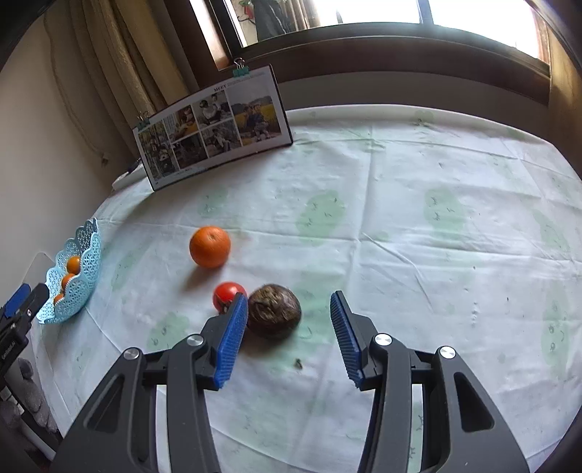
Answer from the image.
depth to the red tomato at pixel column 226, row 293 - 6.2 inches
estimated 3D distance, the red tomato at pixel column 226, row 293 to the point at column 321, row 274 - 2.9 inches
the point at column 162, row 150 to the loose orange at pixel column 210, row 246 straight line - 11.5 inches
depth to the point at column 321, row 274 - 6.7 inches
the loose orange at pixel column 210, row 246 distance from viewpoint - 7.4 inches
